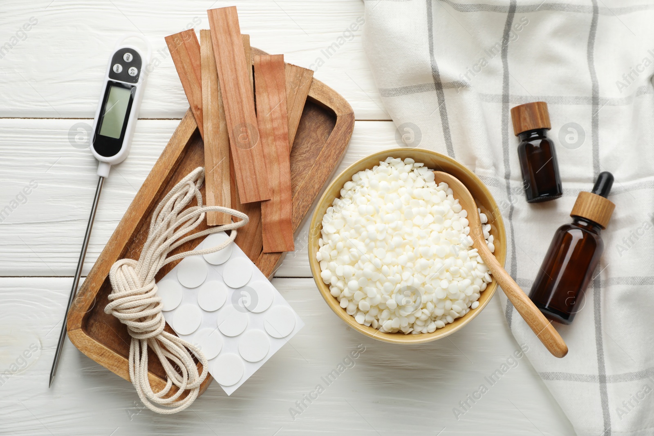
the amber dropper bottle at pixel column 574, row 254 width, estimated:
3.3 centimetres
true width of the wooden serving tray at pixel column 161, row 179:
10.7 centimetres
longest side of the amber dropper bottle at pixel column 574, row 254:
10.4 centimetres
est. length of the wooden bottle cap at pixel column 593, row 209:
2.5 centimetres
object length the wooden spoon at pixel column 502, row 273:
13.3 centimetres
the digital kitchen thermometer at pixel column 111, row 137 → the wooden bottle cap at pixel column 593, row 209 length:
33.4 centimetres
